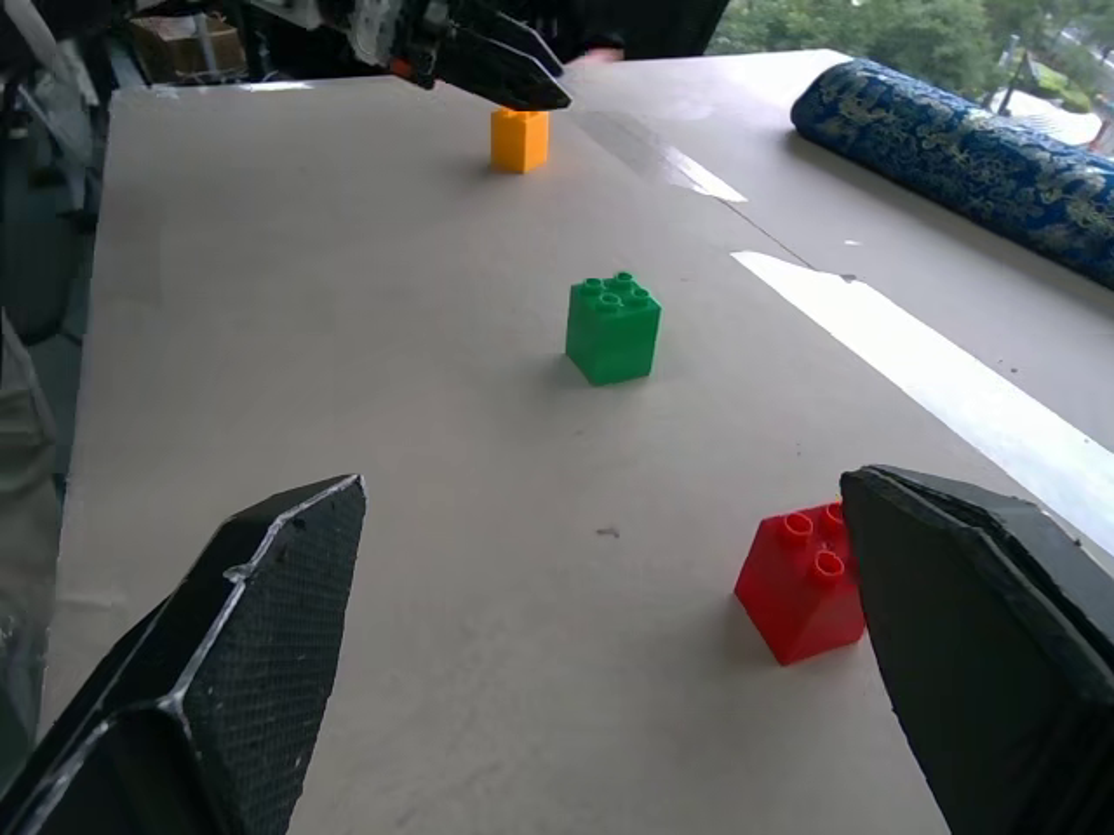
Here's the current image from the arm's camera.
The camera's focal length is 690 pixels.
If the image were mistakenly rotated a full 360 degrees, which side of centre would the red cube near (798, 578) land on, right or left?
=> right
One statement says the red cube near (798, 578) is right of the image centre; another says it is left. Which should be accepted, the second or the first?
=> the first
In the OpenGL convention, where the camera looks down the negative z axis, which object has a z value nearer to zero, the green cube near (613, 313) or the yellow cube near (519, 134)?
=> the green cube
